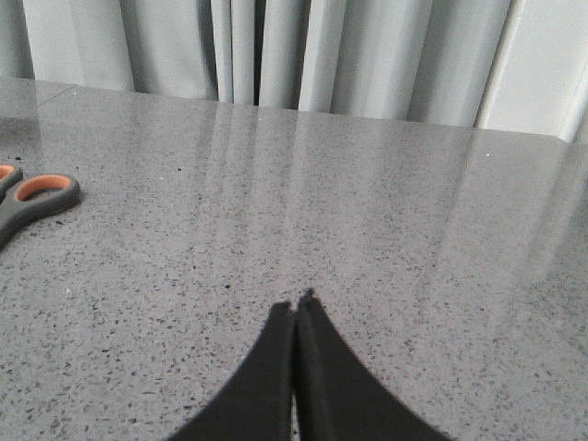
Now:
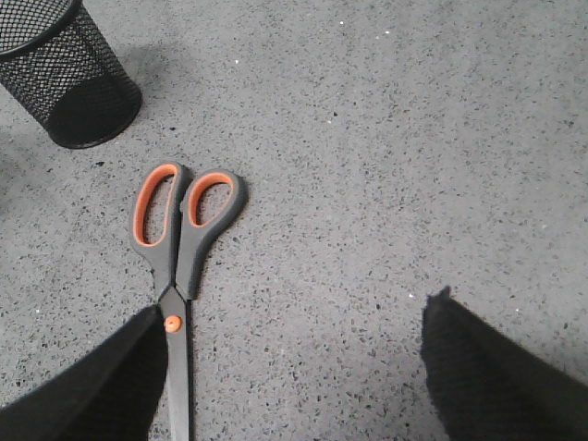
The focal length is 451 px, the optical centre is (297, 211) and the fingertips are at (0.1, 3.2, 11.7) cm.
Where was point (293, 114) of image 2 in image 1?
[142, 165]
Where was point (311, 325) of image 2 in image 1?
[122, 276]
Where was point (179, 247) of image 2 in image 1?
out of view
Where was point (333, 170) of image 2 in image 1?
[170, 194]
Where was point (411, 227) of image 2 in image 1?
[233, 228]
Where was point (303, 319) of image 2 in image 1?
[116, 272]
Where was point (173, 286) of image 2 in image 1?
out of view
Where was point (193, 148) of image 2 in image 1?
[35, 170]
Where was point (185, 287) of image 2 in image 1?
out of view
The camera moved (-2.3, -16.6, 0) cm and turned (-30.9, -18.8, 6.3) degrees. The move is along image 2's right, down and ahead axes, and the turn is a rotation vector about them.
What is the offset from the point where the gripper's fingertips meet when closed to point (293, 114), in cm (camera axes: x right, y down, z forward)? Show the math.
Match in image 1: (142, 165)
Lens distortion: small
With the camera's turn undone = (142, 165) rotated by (30.9, 18.8, -6.3) degrees = (263, -100)
Shift in y = -100 - 114 = -214 px
Pixels from centre = -100 - 211 = -311 px
Depth = (focal length * move down - pixels from centre * move ahead) / shift = (451 * (-16.6) - (-311) * 0) / (-214) = (-7486.6 - 0) / (-214) = -7486.6 / (-214) = 35.0 cm
Right of the camera = (x - centre x) * depth / focal length = (293 - 297) * 35.0 / 451 = -0.3 cm
Down from the camera = (y - centre y) * depth / focal length = (114 - 211) * 35.0 / 451 = -7.5 cm
From the fingertips = (right, down, depth) - fingertips = (-0.3, -7.5, 35.0) - (0.1, 3.2, 11.7) = (-0.4, -10.7, 23.3) cm
Between the fingers? no
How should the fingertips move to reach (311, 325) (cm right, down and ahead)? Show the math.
Match in image 1: (122, 276)
Lens distortion: small
With the camera's turn undone = (122, 276) rotated by (30.9, 18.8, -6.3) degrees = (270, 36)
Shift in y = 36 - 325 = -289 px
Pixels from centre = 36 - 211 = -175 px
Depth = (focal length * move down - pixels from centre * move ahead) / shift = (451 * (-16.6) - (-175) * 0) / (-289) = (-7486.6 - 0) / (-289) = -7486.6 / (-289) = 25.9 cm
Right of the camera = (x - centre x) * depth / focal length = (311 - 297) * 25.9 / 451 = 0.8 cm
Down from the camera = (y - centre y) * depth / focal length = (325 - 211) * 25.9 / 451 = 6.5 cm
From the fingertips = (right, down, depth) - fingertips = (0.8, 6.5, 25.9) - (0.1, 3.2, 11.7) = (0.7, 3.3, 14.2) cm
Between the fingers? no
